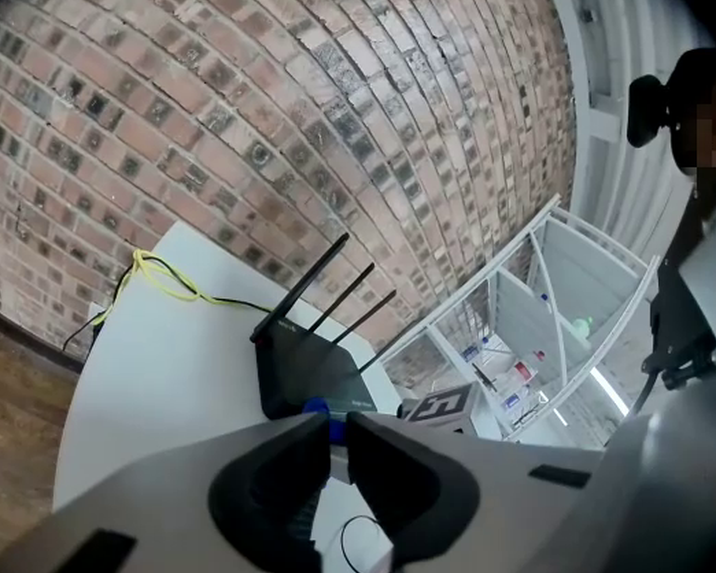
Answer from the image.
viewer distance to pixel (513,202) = 0.807 metres.
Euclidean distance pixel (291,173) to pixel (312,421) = 0.480 metres.
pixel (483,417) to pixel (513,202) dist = 1.031 metres.
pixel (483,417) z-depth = 0.133 metres.
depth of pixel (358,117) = 0.407 metres.
